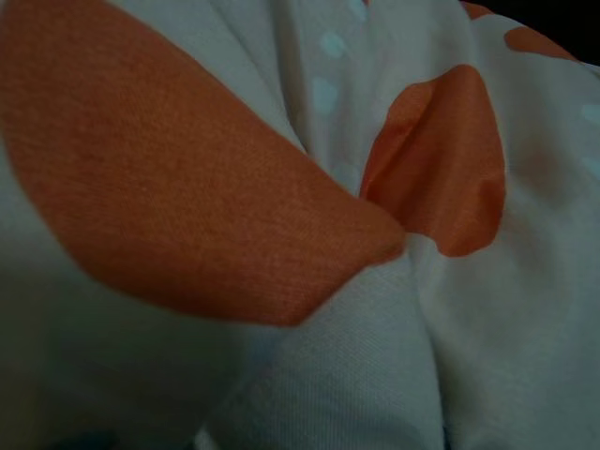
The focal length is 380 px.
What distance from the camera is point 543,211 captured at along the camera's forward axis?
8.3 centimetres

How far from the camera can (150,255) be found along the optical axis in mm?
64

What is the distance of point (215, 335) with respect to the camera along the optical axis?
6.7cm

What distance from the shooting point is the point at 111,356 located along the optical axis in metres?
0.068

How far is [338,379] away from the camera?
6.1 cm

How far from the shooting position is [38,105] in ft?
0.208

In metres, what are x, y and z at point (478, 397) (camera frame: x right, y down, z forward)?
(0.031, 0.031, 0.068)

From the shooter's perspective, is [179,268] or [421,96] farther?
[421,96]

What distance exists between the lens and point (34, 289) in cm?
6.5

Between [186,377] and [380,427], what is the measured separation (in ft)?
0.113

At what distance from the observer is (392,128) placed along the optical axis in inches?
3.72

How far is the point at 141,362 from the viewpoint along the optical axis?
0.223ft

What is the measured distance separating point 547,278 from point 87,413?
0.091 metres

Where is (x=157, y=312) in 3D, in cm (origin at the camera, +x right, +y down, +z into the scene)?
(-2.6, 1.6, 6.7)

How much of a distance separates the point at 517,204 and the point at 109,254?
85 millimetres

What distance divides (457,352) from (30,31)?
93mm

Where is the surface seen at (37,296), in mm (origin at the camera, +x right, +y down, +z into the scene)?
(-46, 13, 66)

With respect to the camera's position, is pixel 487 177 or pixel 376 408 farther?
pixel 487 177

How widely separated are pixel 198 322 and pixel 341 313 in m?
0.025
